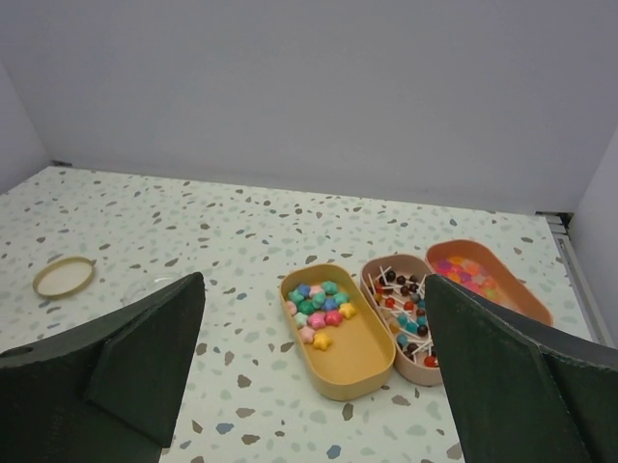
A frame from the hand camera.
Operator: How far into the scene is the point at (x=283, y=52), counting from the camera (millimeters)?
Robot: Roughly 649 millimeters.
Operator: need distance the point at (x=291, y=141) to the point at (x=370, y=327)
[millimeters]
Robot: Roughly 416 millimeters.
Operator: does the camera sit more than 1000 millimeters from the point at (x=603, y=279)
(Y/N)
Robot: N.
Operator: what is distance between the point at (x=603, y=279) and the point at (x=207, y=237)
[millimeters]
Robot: Roughly 642 millimeters.
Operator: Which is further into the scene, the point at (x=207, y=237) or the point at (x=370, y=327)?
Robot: The point at (x=207, y=237).
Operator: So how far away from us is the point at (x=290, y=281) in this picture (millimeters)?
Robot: Roughly 538 millimeters.
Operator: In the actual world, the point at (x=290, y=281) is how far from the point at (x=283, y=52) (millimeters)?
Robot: Roughly 396 millimeters.
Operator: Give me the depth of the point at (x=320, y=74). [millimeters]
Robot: Roughly 658 millimeters.
